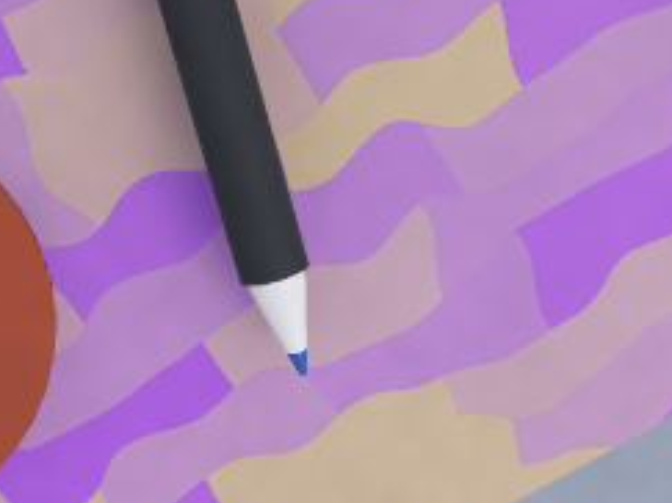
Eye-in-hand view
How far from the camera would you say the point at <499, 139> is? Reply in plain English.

From where the picture was taken, the point at <499, 139> is about 10.0 in away.

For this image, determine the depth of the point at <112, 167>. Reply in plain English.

The depth of the point at <112, 167> is 9.5 in.

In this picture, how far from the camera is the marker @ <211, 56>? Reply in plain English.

Seen from the camera, the marker @ <211, 56> lies at a depth of 8.9 in.

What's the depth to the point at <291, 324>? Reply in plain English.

The scene depth at the point at <291, 324> is 9.6 in.

